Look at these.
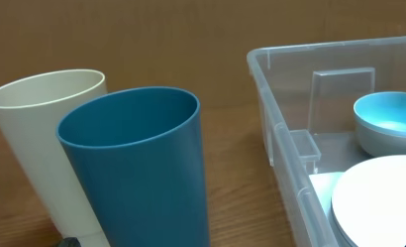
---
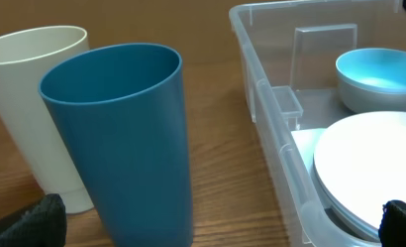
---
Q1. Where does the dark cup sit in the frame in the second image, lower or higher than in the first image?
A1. higher

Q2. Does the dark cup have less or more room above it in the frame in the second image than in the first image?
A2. less

